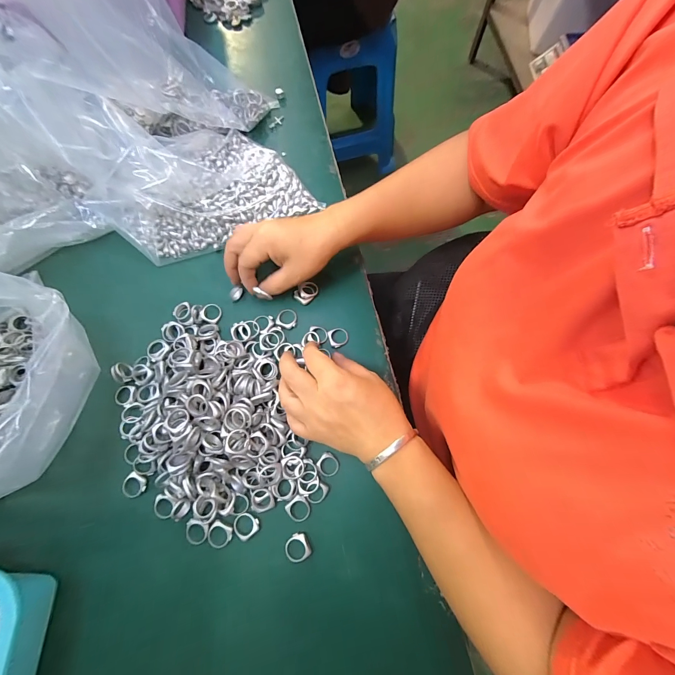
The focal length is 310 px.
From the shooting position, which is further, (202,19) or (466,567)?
(202,19)

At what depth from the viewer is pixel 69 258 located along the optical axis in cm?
38.9

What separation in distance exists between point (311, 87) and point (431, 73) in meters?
1.134

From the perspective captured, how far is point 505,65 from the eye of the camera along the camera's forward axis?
1.295 meters

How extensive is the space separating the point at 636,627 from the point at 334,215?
33.3cm

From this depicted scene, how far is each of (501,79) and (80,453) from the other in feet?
5.738

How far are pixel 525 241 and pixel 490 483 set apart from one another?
15.9cm

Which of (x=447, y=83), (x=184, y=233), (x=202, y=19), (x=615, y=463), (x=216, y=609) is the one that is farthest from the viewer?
(x=447, y=83)

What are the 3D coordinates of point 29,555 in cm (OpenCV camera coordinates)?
(-29.1, 20.5, 29.0)

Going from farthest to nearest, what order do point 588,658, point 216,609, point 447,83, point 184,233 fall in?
point 447,83 > point 184,233 > point 216,609 > point 588,658

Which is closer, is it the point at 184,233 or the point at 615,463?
the point at 615,463

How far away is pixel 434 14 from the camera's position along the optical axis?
131.2 centimetres

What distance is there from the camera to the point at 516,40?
3.465ft

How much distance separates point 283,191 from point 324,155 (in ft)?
0.295

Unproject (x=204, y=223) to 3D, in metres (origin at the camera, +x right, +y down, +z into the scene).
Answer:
(-0.165, -0.141, 0.382)

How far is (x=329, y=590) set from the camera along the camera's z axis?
0.283 m

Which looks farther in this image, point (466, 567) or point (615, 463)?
point (466, 567)

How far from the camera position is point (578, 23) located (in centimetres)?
93.9

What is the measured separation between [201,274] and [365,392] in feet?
0.828

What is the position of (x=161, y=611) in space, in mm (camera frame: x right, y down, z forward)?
(-158, 246, 276)

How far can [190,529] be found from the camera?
29.2cm

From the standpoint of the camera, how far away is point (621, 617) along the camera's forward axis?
13.3 centimetres

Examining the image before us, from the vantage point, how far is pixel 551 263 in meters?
0.179
